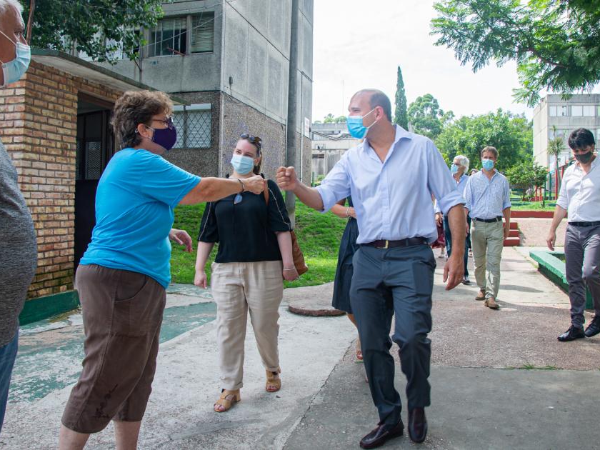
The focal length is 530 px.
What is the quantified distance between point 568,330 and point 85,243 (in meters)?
6.51

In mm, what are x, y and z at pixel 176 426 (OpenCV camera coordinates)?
(-781, 1268, 3372)

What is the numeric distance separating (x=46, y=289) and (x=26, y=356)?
1735 millimetres

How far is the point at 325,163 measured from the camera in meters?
46.5

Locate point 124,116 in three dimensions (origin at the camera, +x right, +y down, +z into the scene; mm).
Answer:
(-893, -555, 2723)

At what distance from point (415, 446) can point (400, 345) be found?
57 cm

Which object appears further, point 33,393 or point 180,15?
point 180,15

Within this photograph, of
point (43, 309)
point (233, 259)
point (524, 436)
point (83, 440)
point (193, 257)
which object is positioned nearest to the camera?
point (83, 440)

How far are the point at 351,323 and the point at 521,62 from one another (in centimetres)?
371

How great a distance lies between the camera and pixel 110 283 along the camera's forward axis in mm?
2528

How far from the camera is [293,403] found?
12.3 feet

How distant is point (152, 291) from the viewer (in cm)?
267

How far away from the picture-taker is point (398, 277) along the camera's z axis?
320cm

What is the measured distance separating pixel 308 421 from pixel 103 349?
148 centimetres

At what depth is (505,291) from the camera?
8.15 meters

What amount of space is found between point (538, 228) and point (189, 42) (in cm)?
1304

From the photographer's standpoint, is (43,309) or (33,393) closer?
(33,393)

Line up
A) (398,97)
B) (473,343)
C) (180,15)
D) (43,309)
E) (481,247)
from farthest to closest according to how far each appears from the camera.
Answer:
(398,97) → (180,15) → (481,247) → (43,309) → (473,343)

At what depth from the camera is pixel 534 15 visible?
614 cm

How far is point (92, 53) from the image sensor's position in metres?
12.4

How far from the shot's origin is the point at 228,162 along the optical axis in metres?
18.3

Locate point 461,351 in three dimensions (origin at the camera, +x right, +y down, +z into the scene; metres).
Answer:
(1.49, 1.17, 4.93)

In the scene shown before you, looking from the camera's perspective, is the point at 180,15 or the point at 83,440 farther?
the point at 180,15
